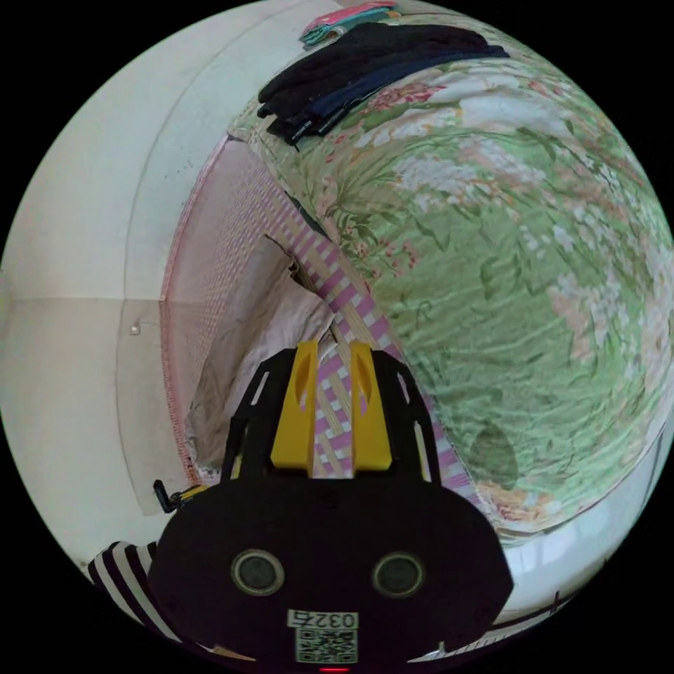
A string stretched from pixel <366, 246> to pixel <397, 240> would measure 0.032 m.
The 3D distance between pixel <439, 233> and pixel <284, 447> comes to 0.149 m.
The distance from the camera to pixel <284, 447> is 0.063 m.
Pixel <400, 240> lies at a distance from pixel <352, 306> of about 0.098 m.
